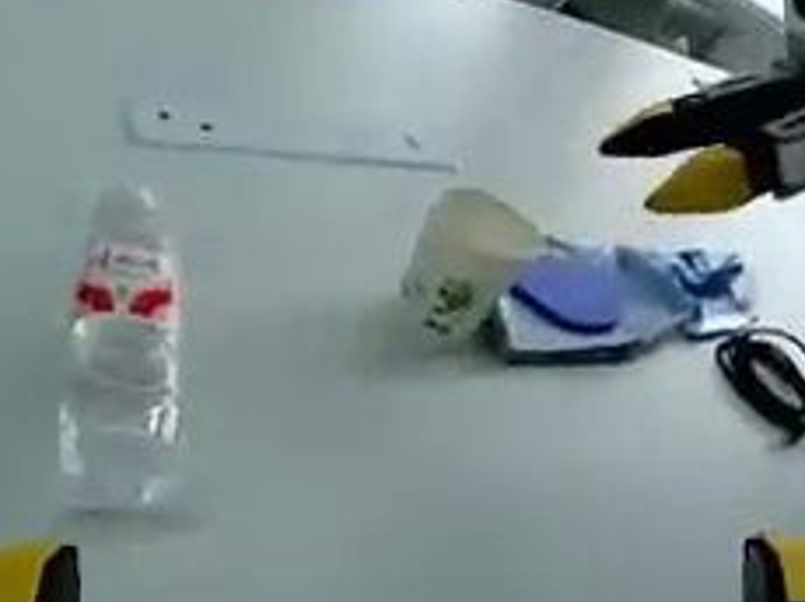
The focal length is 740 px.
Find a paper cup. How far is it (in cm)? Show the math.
Pixel: (474, 246)
Endpoints: (415, 314), (505, 207)
Apparent span = sqrt((505 - 415)**2 + (314 - 207)**2) = 140 px
Real span ~ 8.6 cm
Depth = focal length * real span / apparent span = 740 * 8.6 / 140 = 45.5 cm
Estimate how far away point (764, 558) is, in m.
0.10
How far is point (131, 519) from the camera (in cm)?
28.0
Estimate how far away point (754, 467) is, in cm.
49.3
